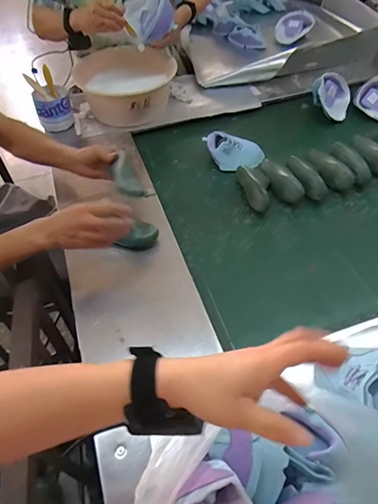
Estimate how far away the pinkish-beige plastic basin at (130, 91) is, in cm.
118.3
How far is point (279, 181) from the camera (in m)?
0.96
